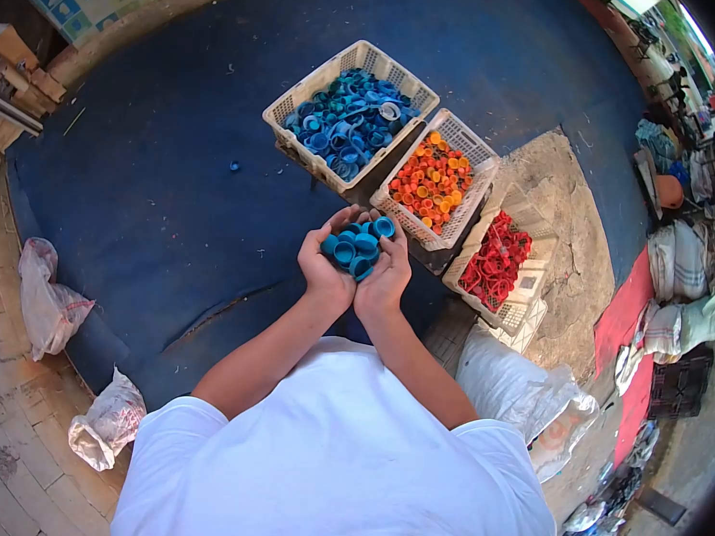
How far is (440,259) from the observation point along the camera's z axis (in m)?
1.017

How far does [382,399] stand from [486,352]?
915 mm

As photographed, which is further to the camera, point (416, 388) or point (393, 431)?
point (416, 388)

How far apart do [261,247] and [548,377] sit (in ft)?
4.274

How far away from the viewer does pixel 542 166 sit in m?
1.716

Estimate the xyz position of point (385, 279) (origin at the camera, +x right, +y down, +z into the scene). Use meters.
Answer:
(0.037, 0.014, 0.386)

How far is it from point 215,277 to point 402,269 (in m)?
1.220

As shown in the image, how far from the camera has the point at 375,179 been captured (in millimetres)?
973

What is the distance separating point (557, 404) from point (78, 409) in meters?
2.418

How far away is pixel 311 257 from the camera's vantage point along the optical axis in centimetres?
39.5

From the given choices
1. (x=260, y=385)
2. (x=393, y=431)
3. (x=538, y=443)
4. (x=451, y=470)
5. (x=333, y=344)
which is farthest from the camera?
(x=538, y=443)

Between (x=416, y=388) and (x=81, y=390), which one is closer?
(x=416, y=388)

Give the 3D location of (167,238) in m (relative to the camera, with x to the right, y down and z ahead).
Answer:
(-0.979, -0.157, 1.299)

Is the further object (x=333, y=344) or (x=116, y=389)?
(x=116, y=389)

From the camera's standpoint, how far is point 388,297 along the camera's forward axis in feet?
1.270

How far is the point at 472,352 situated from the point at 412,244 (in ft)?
1.702

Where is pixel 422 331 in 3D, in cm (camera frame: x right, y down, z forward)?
(36.5, 35.0, 159.5)

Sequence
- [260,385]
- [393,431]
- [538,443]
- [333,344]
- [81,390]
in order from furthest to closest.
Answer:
[81,390]
[538,443]
[333,344]
[260,385]
[393,431]

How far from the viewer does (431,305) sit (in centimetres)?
151.7

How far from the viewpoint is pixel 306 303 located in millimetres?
394

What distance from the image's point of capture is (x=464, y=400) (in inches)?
15.27

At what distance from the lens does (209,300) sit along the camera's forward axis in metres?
1.330

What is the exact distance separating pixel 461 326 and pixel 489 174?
2.276ft
